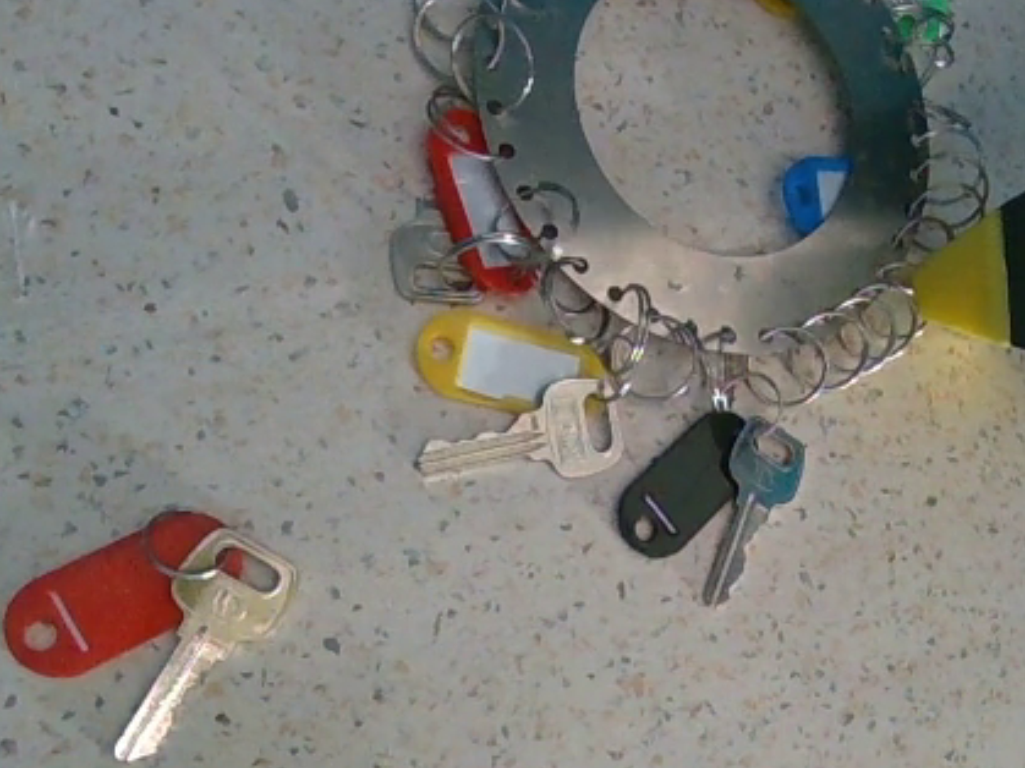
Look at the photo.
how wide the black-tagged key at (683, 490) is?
A grasp on the black-tagged key at (683, 490) requires a jaw opening of about 2.2 cm.
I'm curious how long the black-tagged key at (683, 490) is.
Measured along its longest side, the black-tagged key at (683, 490) is about 4.2 cm.
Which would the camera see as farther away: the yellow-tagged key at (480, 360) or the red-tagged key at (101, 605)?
Of the yellow-tagged key at (480, 360) and the red-tagged key at (101, 605), the more distant from the viewpoint is the yellow-tagged key.
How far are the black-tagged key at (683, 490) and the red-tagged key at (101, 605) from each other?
The vector from the black-tagged key at (683, 490) to the red-tagged key at (101, 605) has a length of 13.9 cm.
